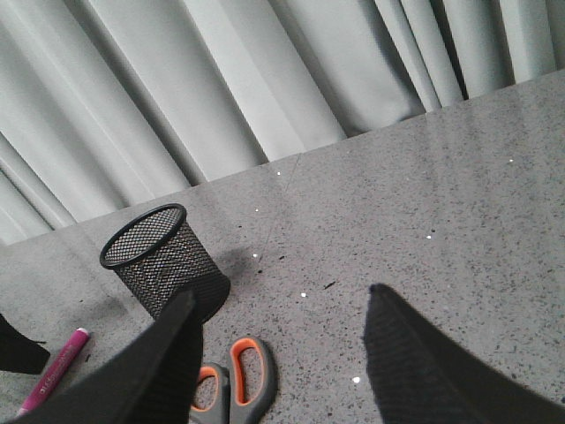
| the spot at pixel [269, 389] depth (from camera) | 12 inches. |
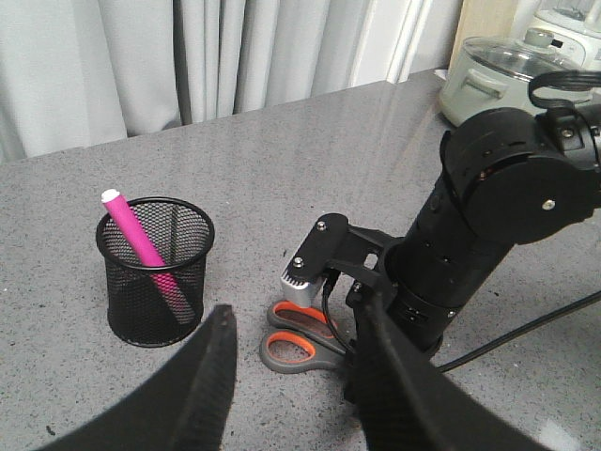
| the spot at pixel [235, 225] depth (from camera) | 21 inches. |
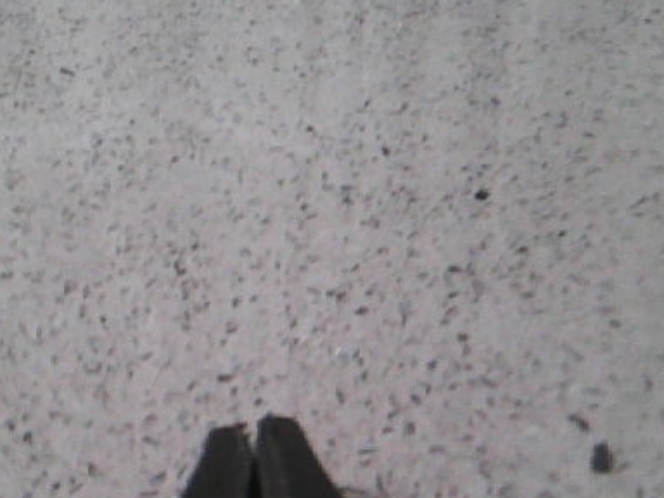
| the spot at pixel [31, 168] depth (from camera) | 8 inches. |
